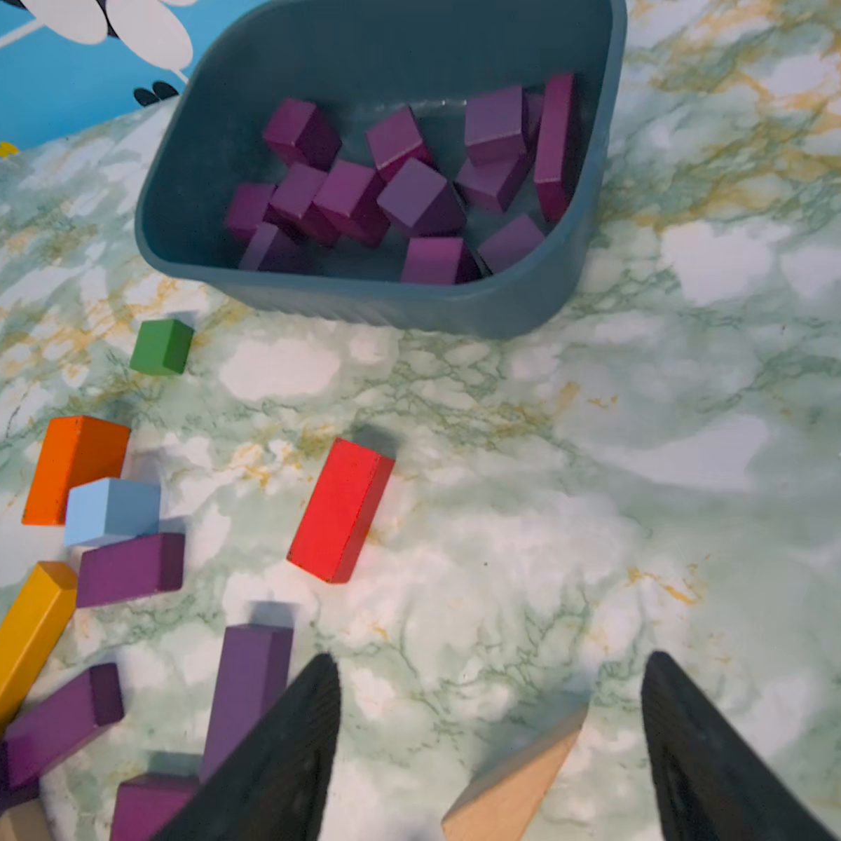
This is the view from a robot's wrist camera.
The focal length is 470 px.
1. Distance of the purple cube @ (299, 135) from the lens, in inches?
About 11.2in.
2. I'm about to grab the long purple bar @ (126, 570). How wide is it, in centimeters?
About 2.9cm.
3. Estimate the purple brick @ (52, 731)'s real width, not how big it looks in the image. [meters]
About 0.032m.
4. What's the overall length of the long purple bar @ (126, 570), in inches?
About 2.4in.
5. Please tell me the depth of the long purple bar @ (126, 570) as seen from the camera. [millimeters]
About 249mm.
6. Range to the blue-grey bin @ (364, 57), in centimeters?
About 27.4cm.
